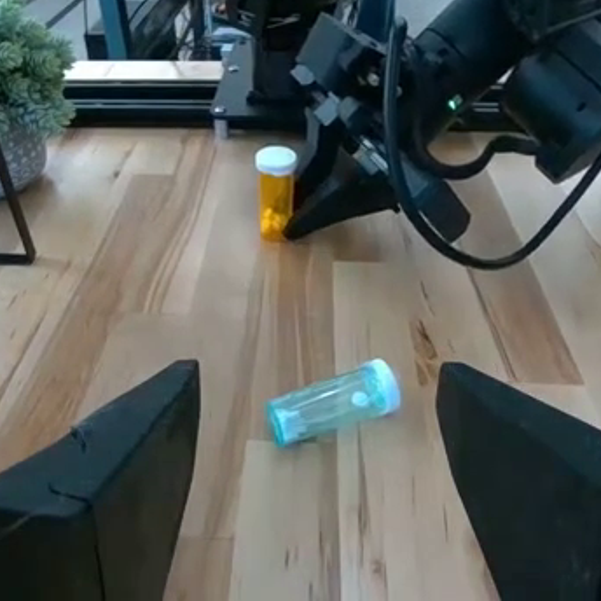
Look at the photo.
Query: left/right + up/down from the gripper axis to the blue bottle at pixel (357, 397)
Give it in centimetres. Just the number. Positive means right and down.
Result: [+2.8, +8.8]
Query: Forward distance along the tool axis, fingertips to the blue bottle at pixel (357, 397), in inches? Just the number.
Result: 5.8
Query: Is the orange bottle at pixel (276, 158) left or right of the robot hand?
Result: left
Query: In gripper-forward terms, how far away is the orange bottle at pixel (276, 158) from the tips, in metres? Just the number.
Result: 0.284
